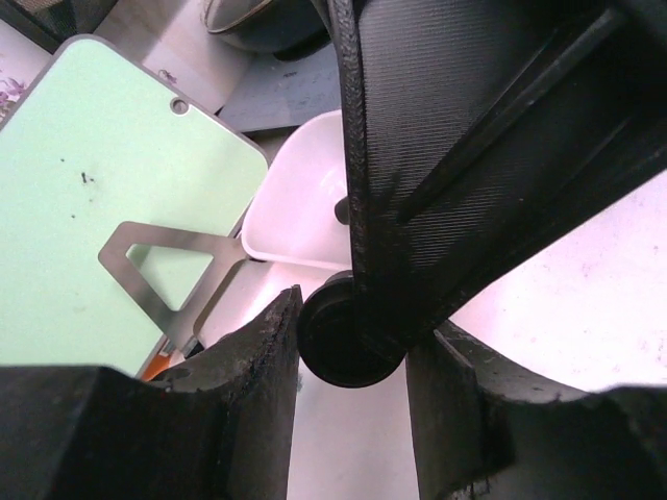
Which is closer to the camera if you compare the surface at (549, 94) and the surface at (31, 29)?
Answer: the surface at (549, 94)
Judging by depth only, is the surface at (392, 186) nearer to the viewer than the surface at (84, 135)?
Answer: yes
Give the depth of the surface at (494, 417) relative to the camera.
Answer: approx. 0.062 m
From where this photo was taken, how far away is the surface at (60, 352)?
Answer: approx. 0.394 m
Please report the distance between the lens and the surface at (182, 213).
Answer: approx. 0.418 m
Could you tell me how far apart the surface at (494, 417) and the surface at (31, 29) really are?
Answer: approx. 0.563 m
